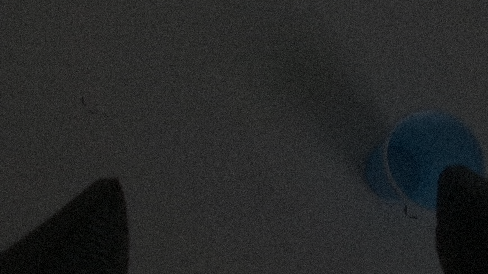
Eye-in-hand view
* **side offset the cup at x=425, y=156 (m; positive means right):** 0.116
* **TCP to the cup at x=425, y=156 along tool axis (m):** 0.244
